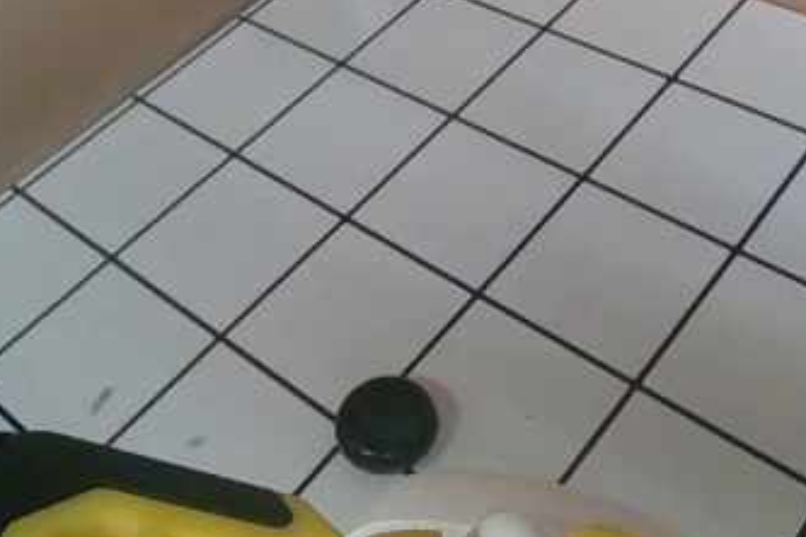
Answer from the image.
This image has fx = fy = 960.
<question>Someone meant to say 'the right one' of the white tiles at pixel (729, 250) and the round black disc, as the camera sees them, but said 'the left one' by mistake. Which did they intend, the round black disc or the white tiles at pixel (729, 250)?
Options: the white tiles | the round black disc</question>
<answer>the white tiles</answer>
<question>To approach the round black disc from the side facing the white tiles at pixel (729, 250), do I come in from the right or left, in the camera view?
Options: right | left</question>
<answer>right</answer>
